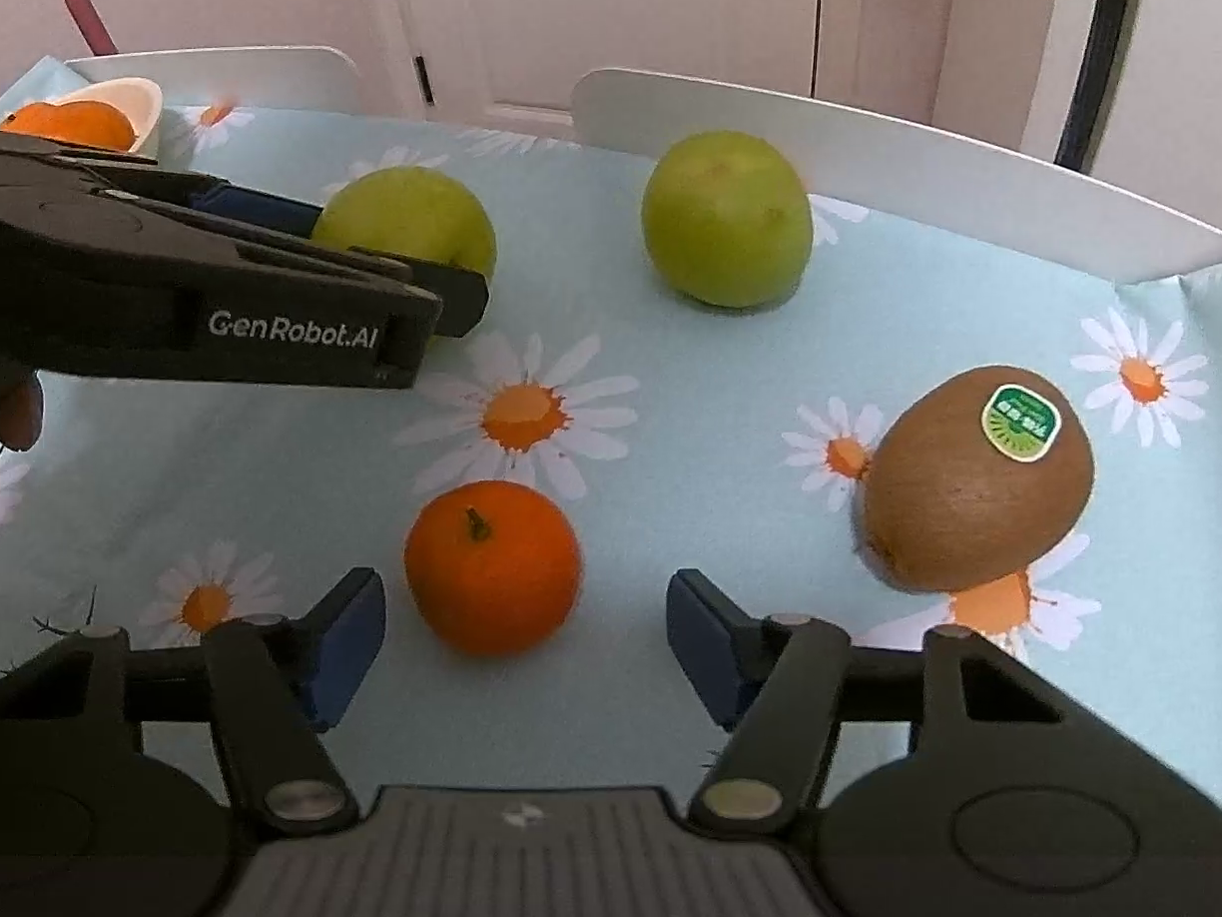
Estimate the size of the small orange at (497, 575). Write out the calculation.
True size ≈ 3.8 cm
Edge pixels: (464, 485), (525, 649)
Size in pixels = √((525 − 464)² + (649 − 485)²) = 175 px
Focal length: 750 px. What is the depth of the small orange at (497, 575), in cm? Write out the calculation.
Distance from the camera = focal length × true size ÷ size in pixels = 750 × 3.8 ÷ 175 = 16.3 cm
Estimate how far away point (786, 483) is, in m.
0.182
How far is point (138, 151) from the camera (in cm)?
28.6
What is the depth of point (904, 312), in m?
0.210
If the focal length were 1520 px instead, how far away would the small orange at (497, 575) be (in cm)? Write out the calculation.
Distance from the camera = focal length × true size ÷ size in pixels = 1520 × 3.8 ÷ 175 = 33.0 cm
